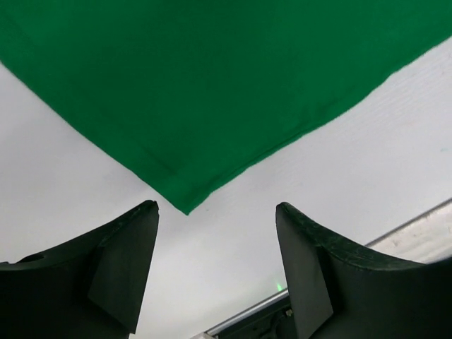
<question>Is the green cloth at pixel [188, 90] within 4.5 centimeters of the gripper's line of approach? (Y/N)</question>
<answer>Y</answer>
<question>what's the forward distance to the green cloth at pixel [188, 90] from the fingertips along the gripper's axis
Answer in cm.</question>
<answer>6.8 centimeters forward.</answer>
